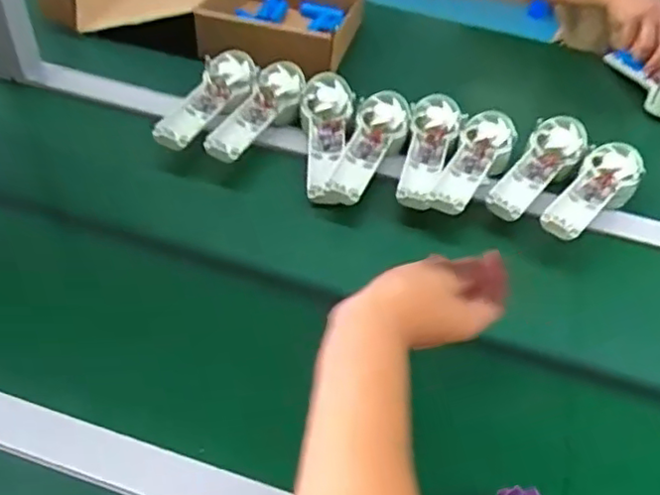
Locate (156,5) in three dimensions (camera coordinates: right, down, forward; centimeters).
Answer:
(-29.0, -40.4, 110.1)

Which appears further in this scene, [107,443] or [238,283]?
[238,283]

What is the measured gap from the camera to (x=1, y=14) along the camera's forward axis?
82.5cm

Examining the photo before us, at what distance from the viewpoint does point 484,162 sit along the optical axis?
28.60 inches

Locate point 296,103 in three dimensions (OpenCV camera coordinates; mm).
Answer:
(-40, -170, 774)

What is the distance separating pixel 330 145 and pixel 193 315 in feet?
0.818

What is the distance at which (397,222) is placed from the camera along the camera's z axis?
695 mm

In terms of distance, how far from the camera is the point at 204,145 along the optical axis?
71.7cm

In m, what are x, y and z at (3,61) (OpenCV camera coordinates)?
(-0.431, -0.246, 0.872)

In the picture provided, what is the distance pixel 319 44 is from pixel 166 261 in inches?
13.45

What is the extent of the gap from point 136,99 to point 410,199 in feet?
1.248

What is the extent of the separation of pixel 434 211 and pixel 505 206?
7.5cm

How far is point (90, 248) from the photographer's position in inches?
27.09

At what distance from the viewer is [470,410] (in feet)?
1.914

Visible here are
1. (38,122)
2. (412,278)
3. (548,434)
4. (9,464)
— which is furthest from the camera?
(38,122)

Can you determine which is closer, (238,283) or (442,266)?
(442,266)

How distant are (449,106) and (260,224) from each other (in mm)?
272

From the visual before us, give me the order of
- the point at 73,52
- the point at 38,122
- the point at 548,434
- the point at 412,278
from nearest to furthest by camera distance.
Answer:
the point at 412,278 → the point at 548,434 → the point at 38,122 → the point at 73,52

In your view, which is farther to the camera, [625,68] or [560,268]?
[625,68]

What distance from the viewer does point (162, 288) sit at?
669 mm

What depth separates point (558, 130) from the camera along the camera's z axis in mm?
756

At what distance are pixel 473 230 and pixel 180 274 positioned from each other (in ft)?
1.021

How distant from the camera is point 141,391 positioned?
0.701 metres
